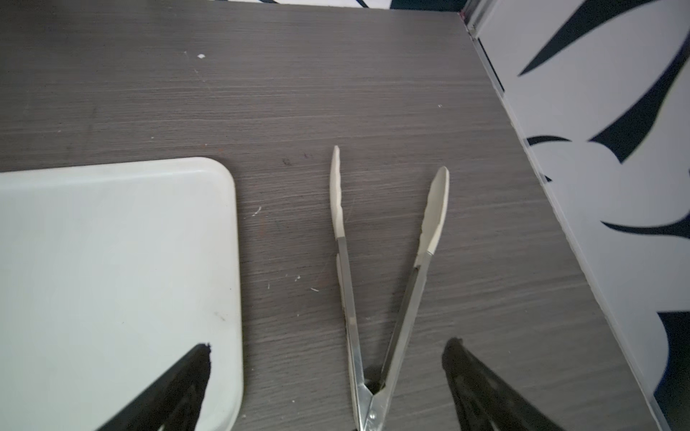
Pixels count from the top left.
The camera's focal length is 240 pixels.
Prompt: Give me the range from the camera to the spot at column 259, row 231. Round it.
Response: around 23 centimetres

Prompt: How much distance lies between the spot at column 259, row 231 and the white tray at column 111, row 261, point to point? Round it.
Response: around 12 centimetres

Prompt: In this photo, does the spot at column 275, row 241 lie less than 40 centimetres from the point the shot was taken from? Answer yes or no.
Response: yes

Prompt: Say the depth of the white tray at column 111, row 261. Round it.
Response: around 20 centimetres

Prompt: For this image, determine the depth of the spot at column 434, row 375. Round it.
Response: around 20 centimetres

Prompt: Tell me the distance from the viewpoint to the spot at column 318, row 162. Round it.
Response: around 26 centimetres

